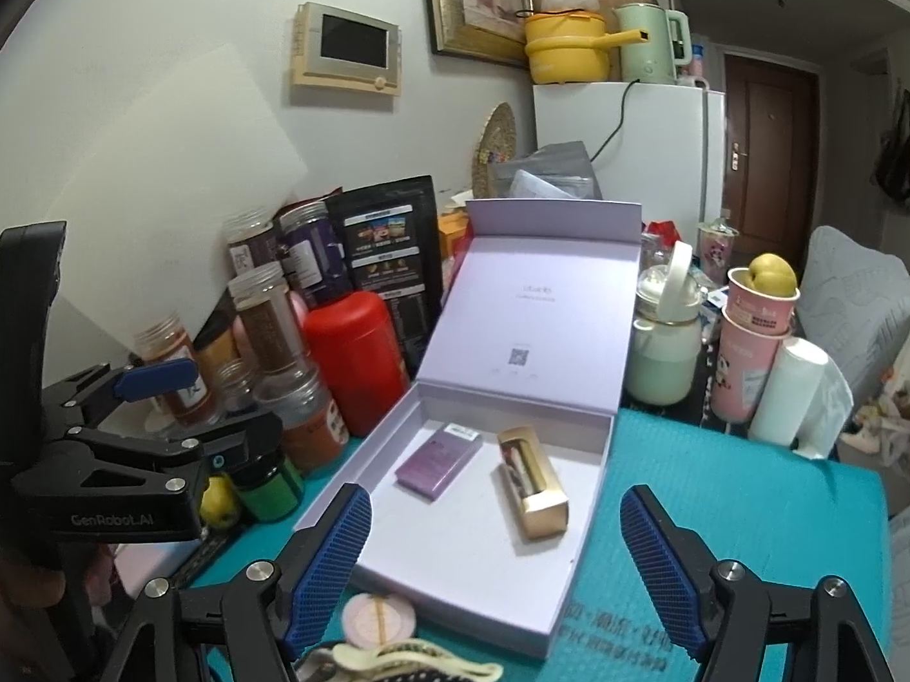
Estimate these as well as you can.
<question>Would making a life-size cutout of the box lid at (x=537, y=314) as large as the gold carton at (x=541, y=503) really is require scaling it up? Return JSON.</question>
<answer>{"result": "no"}</answer>
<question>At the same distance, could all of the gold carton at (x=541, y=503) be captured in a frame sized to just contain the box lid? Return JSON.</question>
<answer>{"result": "yes"}</answer>
